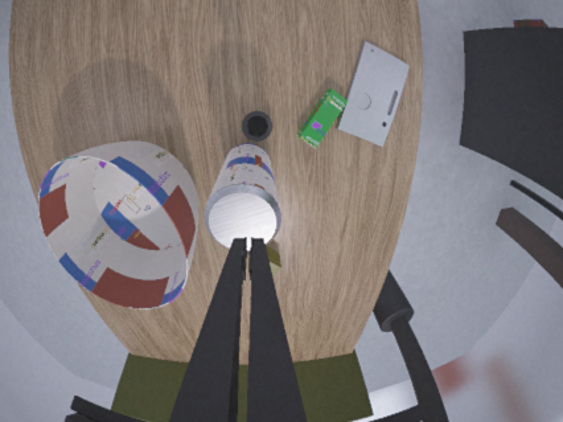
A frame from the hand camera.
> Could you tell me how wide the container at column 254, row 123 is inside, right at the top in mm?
around 23 millimeters
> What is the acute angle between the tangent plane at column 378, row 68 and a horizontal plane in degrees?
around 0 deg
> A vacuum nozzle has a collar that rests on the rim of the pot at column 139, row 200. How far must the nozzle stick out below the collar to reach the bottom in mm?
around 105 millimeters
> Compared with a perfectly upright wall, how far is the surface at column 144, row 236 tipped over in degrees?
around 90 deg
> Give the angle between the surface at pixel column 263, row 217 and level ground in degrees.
around 0 deg
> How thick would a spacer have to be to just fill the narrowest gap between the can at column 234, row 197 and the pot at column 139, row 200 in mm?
around 34 millimeters
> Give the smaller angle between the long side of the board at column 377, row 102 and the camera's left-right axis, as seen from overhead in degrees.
around 72 deg
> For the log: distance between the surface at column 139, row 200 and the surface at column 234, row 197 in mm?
around 206 millimeters
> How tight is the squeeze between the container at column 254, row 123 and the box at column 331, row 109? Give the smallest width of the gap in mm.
around 30 millimeters
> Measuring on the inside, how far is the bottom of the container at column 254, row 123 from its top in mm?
around 16 millimeters
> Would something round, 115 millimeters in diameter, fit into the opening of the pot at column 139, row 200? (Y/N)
Y
